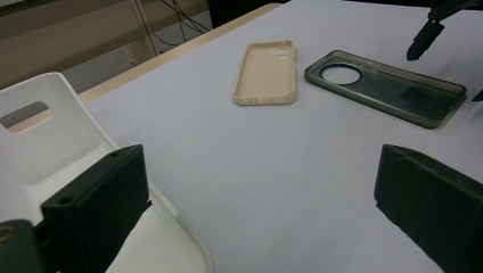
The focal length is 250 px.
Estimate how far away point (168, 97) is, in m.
0.37
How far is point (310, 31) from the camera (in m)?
0.46
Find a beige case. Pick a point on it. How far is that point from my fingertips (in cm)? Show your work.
Where the fingertips would meet: pixel (262, 153), depth ≈ 11.4 cm
Beige case: pixel (265, 82), depth ≈ 35.8 cm
Forward = object depth - fingertip depth = 35.8 - 11.4 = 24.4 cm
Right of the fingertips ≈ 2.6 cm
Down from the fingertips ≈ -8.6 cm
Distance = √(forward² + right² + down²) = √(24.4² + 2.6² + (-8.6)²) = 26.0 cm
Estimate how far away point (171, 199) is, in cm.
23.3
